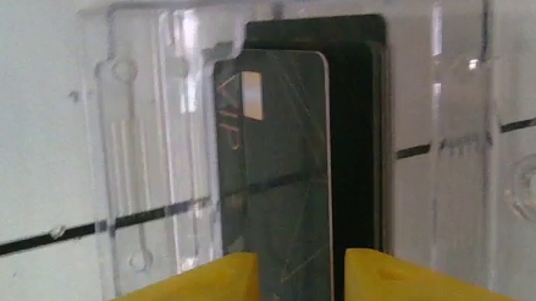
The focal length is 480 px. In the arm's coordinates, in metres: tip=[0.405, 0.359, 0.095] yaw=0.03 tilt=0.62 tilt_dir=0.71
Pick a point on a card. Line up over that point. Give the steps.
Card: at (278, 203)
Where the gripper would land: (235, 224)
Offset right in the image ≈ 0.005 m
Offset up in the image ≈ 0.009 m
Image right, in the arm's axes = (cos(yaw), sin(yaw)) = (cos(0.03), sin(0.03)) = (1.000, 0.030)
Image up, in the arm's axes = (-sin(yaw), cos(yaw)) = (-0.030, 1.000)
Move = offset right × image right + offset up × image up = 0.005 × (1.000, 0.030) + 0.009 × (-0.030, 1.000) = (0.005, 0.009) m
New position = tip + move = (0.405, 0.359) + (0.005, 0.009) = (0.410, 0.368) m
Length of the move = √(0.005² + 0.009²) = 0.010 m
Lined up already (within 0.02 m)? 0.010 < 0.02, so yes
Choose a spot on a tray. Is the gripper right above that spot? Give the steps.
Tray: at (535, 105)
Where the gripper would land: (235, 224)
Offset right in the image ≈ 0.171 m
Offset up in the image ≈ 0.016 m
Image right, in the arm's axes = (cos(yaw), sin(yaw)) = (cos(0.03), sin(0.03)) = (1.000, 0.030)
Image up, in the arm's axes = (-sin(yaw), cos(yaw)) = (-0.030, 1.000)
Move = offset right × image right + offset up × image up = 0.171 × (1.000, 0.030) + 0.016 × (-0.030, 1.000) = (0.171, 0.021) m
New position = tip + move = (0.405, 0.359) + (0.171, 0.021) = (0.576, 0.380) m
Length of the move = √(0.171² + 0.021²) = 0.172 m
Lined up (within 0.02 m)? 0.172 ≥ 0.02, so no
